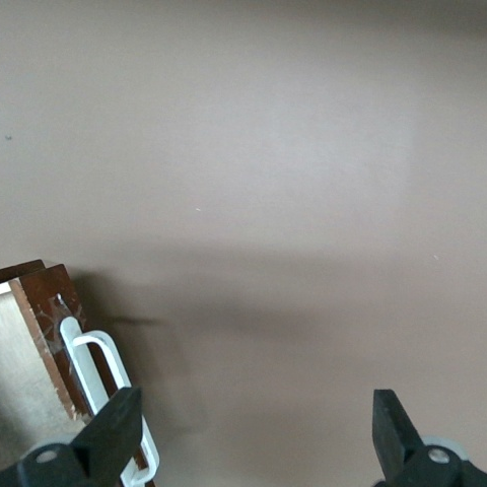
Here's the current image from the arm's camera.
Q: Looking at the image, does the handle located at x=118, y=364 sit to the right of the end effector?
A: No.
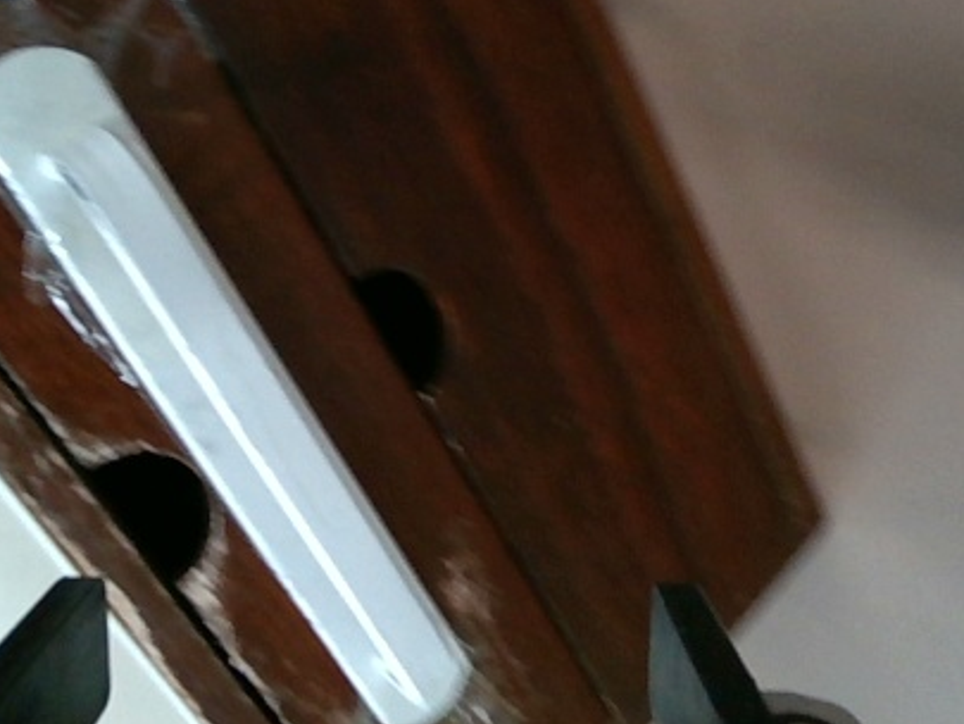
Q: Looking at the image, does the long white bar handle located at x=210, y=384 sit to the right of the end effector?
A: No.
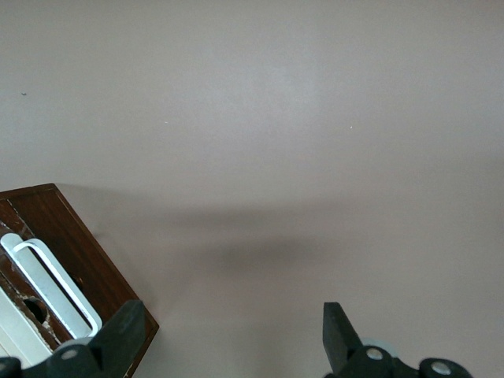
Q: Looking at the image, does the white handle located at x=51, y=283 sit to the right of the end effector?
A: No.
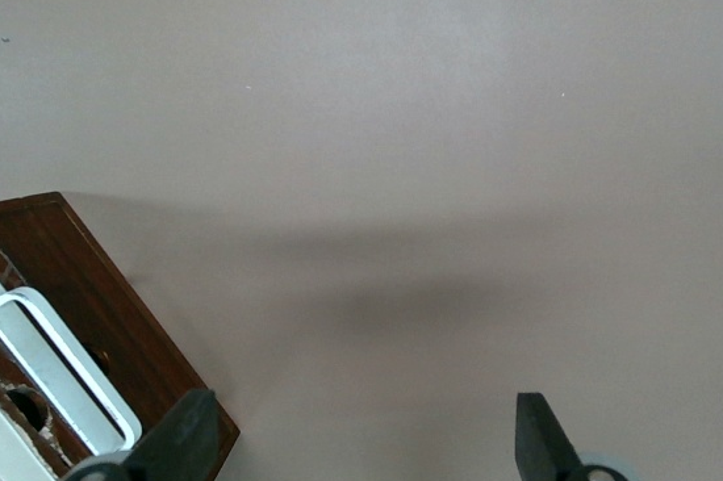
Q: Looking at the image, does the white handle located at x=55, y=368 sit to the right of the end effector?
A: No.
